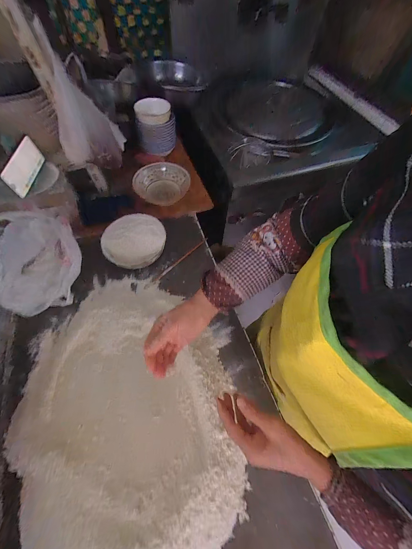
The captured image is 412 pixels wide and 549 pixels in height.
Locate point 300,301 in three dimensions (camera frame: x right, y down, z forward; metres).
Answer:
(0.113, 0.032, 0.257)

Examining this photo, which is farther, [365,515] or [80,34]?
[80,34]

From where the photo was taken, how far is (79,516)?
1.261 ft

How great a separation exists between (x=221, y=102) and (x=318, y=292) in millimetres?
1473

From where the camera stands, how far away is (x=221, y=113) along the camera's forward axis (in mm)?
1295

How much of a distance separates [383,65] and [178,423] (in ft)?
6.256

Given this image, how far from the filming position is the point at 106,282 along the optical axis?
0.644 m

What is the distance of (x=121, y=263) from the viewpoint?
0.619m

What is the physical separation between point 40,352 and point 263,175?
3.579 ft

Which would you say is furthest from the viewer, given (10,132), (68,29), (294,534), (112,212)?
(68,29)

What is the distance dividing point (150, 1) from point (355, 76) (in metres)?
1.033

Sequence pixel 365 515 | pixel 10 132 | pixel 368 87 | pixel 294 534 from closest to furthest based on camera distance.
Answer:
pixel 365 515 → pixel 294 534 → pixel 10 132 → pixel 368 87

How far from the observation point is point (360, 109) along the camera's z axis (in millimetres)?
1111

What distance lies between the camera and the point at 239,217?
1123 mm

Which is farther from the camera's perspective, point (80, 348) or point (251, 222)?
point (251, 222)

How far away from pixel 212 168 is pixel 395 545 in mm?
1087

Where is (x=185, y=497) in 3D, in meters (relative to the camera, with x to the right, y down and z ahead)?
(-0.037, 0.405, 0.390)

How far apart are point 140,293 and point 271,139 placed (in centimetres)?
100.1

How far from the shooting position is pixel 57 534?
0.374m

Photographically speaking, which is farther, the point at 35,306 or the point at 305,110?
the point at 305,110

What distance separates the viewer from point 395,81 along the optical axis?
4.103 ft

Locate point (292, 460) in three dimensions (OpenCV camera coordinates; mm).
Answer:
(120, 257, 297)

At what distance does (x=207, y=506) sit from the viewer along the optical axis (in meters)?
0.387
